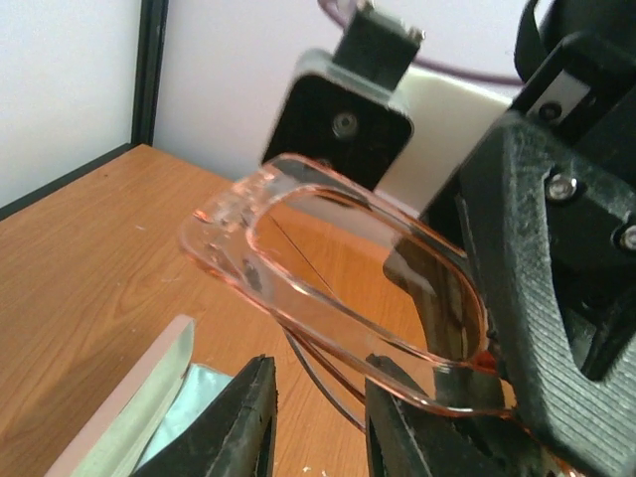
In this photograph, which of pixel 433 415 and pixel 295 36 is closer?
pixel 433 415

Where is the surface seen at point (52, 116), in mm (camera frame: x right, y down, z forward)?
(-359, -168, 526)

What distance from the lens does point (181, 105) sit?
0.709m

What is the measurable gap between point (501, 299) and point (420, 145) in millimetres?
75

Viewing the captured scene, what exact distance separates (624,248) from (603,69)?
4.9cm

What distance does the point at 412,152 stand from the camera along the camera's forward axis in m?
0.137

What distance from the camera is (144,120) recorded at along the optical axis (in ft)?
2.352

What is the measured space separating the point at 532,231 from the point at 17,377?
1.368ft

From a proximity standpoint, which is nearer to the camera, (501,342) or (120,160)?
(501,342)

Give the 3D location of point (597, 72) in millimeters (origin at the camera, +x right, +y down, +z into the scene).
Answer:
(76, -45, 104)

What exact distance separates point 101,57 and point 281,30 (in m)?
0.275

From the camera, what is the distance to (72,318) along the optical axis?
0.397 m

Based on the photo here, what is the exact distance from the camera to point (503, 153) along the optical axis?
9.6 centimetres

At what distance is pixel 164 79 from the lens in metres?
0.691

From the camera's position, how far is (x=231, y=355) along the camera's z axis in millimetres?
427

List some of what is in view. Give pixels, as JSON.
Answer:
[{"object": "lens", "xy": [348, 288]}, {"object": "cloth", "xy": [194, 409]}]

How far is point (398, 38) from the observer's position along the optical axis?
0.355 feet

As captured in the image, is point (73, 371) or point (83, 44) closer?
point (73, 371)
